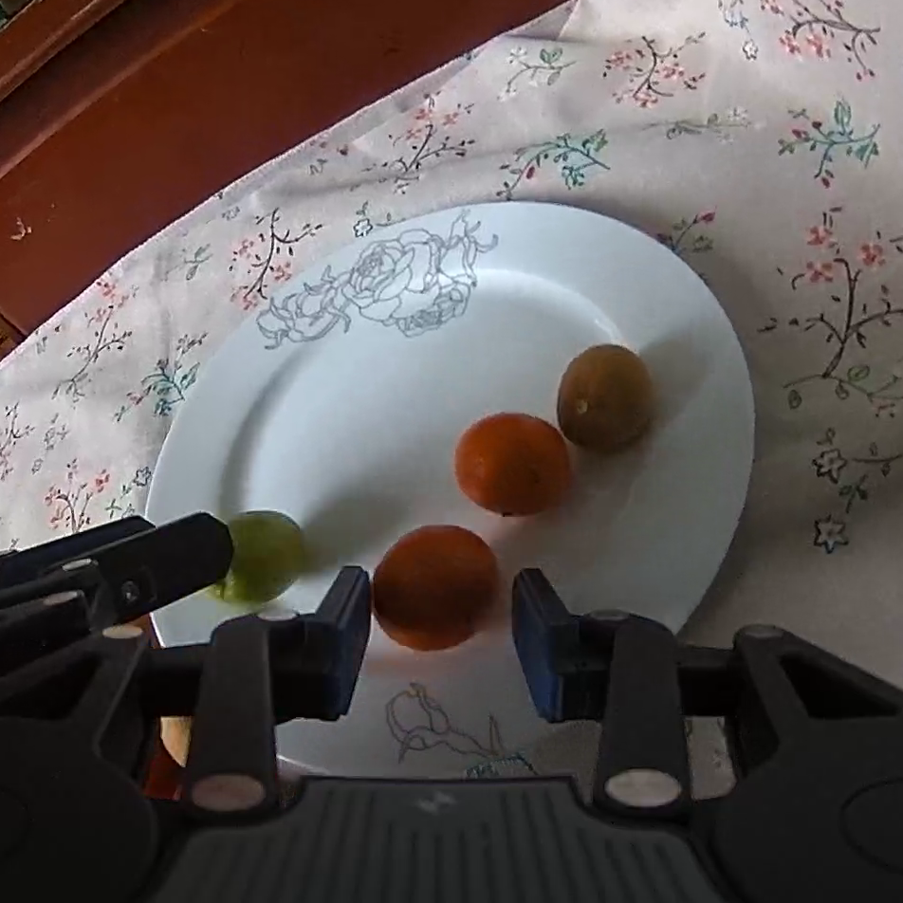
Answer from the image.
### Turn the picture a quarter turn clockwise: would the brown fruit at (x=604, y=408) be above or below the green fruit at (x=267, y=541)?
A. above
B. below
B

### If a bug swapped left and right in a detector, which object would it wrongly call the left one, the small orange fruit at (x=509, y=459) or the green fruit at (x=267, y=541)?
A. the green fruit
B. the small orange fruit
B

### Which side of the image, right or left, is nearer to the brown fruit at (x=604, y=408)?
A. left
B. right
B

